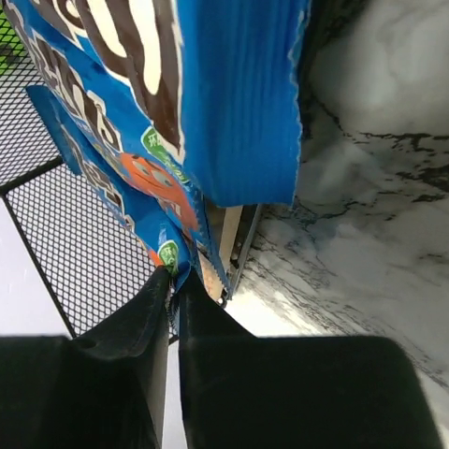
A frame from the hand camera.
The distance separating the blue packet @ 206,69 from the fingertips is 0.11 m.
